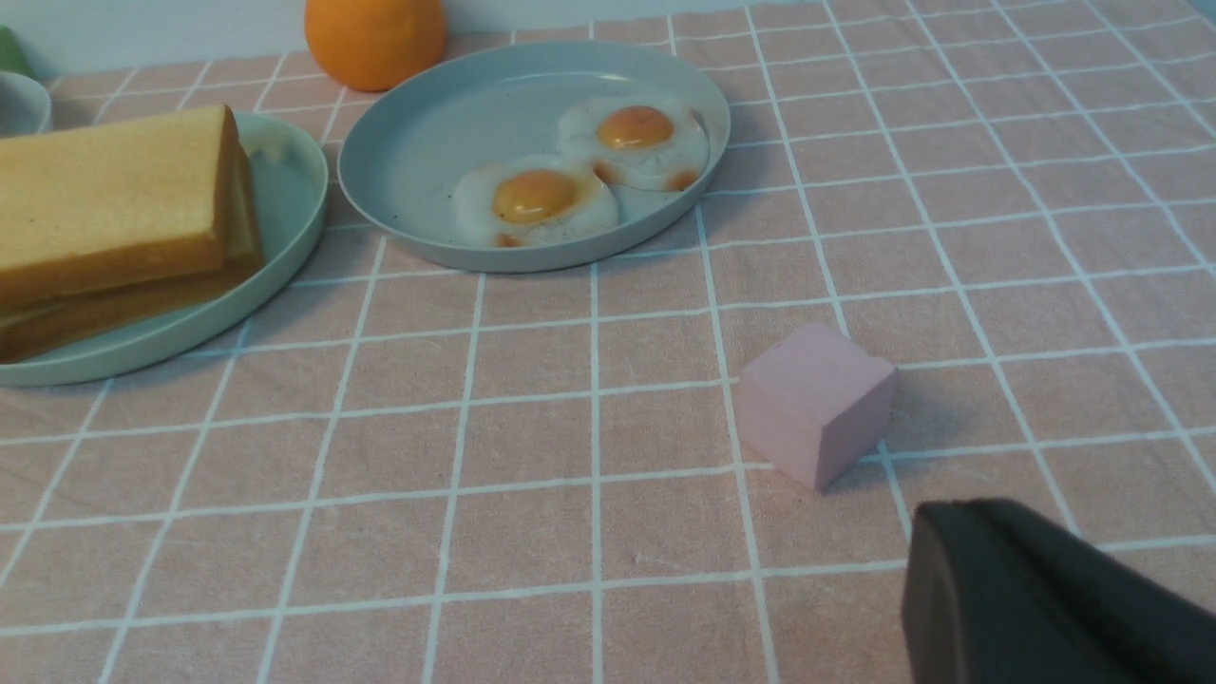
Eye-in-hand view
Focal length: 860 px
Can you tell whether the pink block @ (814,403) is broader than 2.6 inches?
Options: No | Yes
No
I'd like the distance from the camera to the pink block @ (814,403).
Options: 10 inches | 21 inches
10 inches
